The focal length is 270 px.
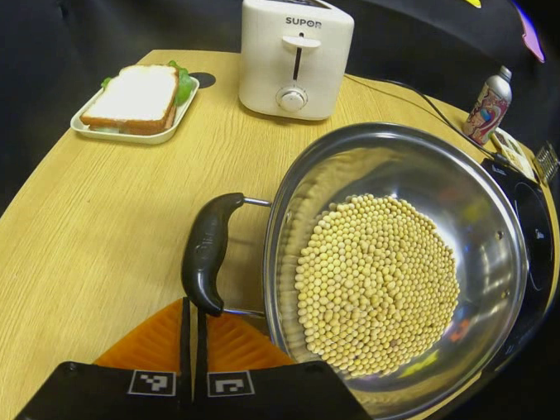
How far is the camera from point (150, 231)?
7.29 inches

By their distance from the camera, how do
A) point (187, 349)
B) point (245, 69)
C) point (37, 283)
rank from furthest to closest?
1. point (245, 69)
2. point (37, 283)
3. point (187, 349)

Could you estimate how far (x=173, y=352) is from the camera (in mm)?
85

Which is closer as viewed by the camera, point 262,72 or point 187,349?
point 187,349

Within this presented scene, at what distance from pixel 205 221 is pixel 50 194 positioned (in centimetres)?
18.2

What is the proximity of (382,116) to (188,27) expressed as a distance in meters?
0.421

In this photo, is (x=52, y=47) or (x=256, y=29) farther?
(x=52, y=47)

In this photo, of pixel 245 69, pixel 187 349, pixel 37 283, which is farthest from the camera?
pixel 245 69

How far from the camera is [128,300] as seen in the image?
0.151 metres

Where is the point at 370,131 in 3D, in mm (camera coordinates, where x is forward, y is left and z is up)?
(208, -81, 72)

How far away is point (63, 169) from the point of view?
196 millimetres

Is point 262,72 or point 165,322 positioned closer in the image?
point 165,322

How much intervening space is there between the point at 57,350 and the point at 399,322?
256 mm

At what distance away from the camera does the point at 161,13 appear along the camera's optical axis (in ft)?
1.164

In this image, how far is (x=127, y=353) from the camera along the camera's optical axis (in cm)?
7.7

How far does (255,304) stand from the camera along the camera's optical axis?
17.5 cm

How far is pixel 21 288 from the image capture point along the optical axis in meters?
0.124

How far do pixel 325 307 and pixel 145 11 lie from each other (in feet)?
2.068

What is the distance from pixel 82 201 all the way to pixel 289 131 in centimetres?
23.1

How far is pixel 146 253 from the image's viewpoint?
0.574 ft

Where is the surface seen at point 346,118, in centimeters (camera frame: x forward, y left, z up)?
(32.4, -9.4, 13.1)

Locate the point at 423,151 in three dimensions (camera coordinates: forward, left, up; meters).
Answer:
(0.221, -0.141, 0.057)

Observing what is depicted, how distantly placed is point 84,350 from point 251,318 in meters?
0.119
